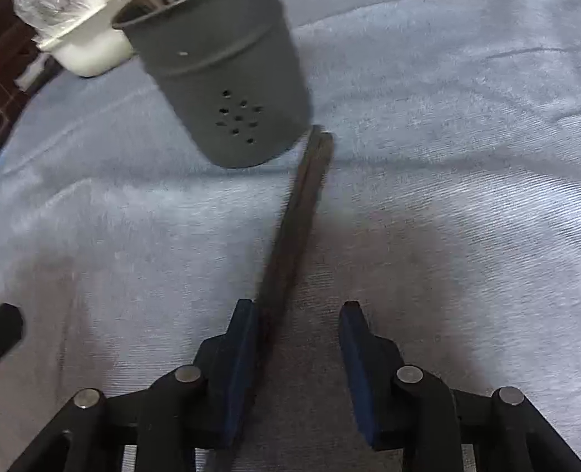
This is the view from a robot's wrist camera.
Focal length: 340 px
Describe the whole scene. A dark grey container with holes near its base stands on a wrinkled grey cloth, with a pair of thin dark sticks lying in front of it. Black gripper fingers reach in from the bottom of the photo, and a pale object is partly visible at the top left.
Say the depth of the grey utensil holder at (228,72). roughly 13 cm
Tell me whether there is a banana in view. No, there is no banana in view.
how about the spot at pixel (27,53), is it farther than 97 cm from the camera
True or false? false
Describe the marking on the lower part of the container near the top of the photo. It has a cluster of small round holes near its base.
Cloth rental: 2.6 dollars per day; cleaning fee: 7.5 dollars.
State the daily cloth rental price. 2.6 dollars per day
